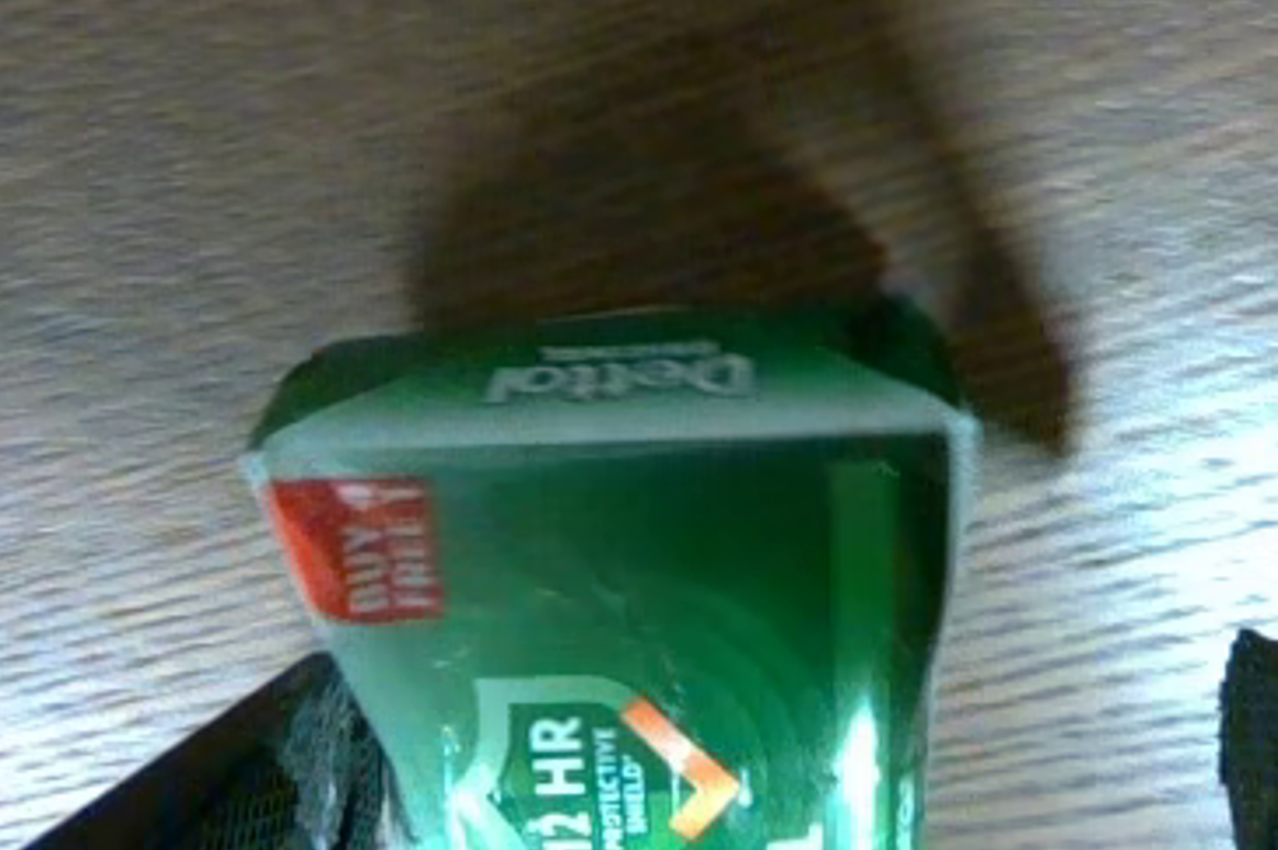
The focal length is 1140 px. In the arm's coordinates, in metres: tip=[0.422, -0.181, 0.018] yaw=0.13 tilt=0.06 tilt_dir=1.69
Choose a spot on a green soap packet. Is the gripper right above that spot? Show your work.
Green soap packet: pixel (614, 512)
Where the gripper would land: (747, 717)
Error right in the image ≈ -0.010 m
Error up in the image ≈ 0.023 m
Image right, in the arm's axes = (cos(yaw), sin(yaw)) = (cos(0.13), sin(0.13)) = (0.992, 0.130)
Image up, in the arm's axes = (-sin(yaw), cos(yaw)) = (-0.130, 0.992)
Move = error right · image right + error up · image up = -0.010 · (0.992, 0.130) + 0.023 · (-0.130, 0.992) = (-0.013, 0.022) m
Goal = tip + move = (0.422, -0.181) + (-0.013, 0.022) = (0.409, -0.159) m
Length of the move = √((-0.013)² + 0.022²) = 0.026 m
Lined up (within 0.02 m)? 0.026 ≥ 0.02, so no
